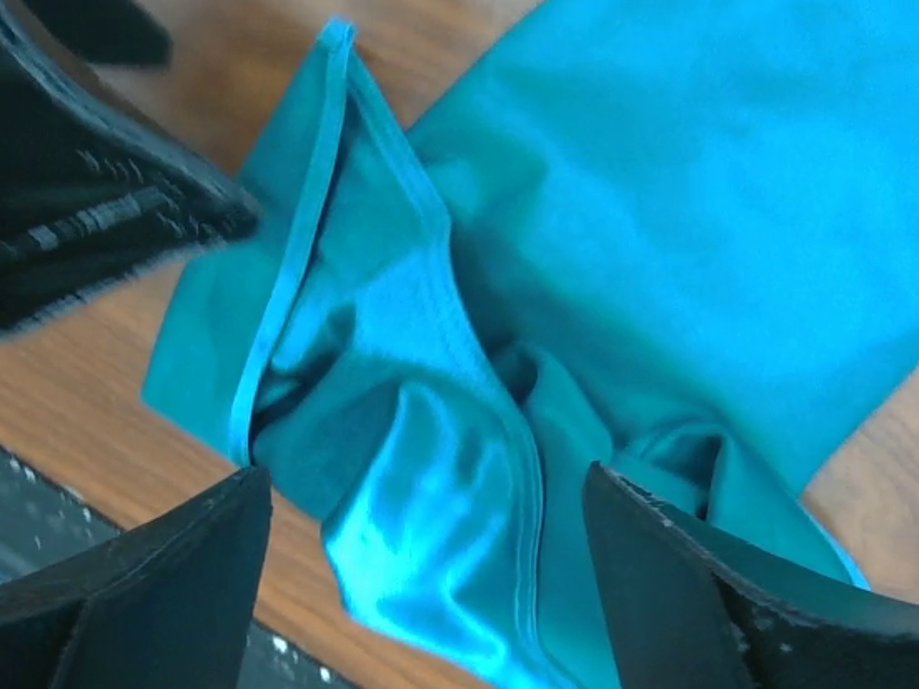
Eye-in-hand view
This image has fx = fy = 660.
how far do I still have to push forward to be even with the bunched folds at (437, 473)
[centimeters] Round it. About 3 cm.
